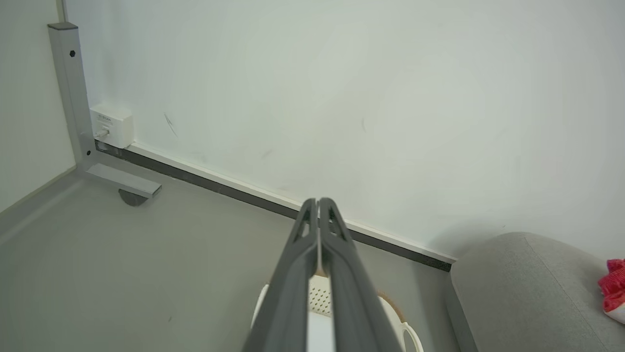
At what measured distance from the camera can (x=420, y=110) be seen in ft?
1.812

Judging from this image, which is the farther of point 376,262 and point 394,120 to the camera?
point 376,262

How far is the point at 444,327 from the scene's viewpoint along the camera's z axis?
671mm

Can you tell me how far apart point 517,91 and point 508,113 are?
0.049 metres

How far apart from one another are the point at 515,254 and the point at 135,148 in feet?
3.353

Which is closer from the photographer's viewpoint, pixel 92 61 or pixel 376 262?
pixel 92 61

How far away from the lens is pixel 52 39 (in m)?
0.380

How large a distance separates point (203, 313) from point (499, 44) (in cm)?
81.6

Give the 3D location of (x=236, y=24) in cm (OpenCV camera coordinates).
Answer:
(-15.9, -33.6, 48.7)

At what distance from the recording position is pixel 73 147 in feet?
1.657

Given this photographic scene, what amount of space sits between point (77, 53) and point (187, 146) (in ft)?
0.978

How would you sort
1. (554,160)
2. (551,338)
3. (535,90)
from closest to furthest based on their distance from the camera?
1. (551,338)
2. (535,90)
3. (554,160)

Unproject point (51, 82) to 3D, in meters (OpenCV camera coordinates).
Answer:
(-0.484, -0.191, 0.410)

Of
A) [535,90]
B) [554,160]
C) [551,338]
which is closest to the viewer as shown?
[551,338]

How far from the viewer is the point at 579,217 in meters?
0.676

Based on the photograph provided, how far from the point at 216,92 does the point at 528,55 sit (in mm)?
686

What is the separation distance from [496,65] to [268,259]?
693 millimetres

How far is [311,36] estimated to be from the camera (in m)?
0.488

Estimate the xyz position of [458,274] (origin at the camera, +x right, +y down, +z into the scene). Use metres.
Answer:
(0.409, 0.248, 0.660)

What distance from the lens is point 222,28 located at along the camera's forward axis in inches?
19.41

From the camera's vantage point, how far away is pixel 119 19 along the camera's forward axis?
1.628 feet

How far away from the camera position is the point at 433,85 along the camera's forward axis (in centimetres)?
51.9

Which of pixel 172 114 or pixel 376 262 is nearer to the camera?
pixel 172 114
